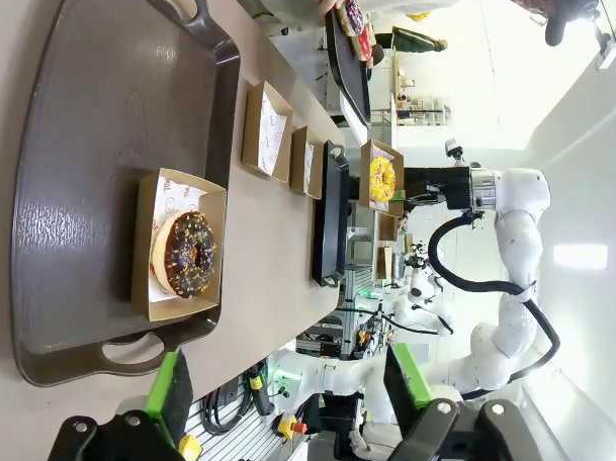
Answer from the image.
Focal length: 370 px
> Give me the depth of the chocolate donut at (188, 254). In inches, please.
The depth is 14.6 inches.
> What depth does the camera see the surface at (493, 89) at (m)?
Roughly 4.226 meters from the viewpoint.
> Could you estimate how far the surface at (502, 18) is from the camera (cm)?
Looks like 421.8 centimeters.
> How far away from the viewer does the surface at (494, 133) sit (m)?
I'd say 4.168 meters.
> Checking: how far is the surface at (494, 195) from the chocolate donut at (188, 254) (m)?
roughly 0.613 meters
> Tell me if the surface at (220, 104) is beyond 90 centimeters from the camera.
Nope.
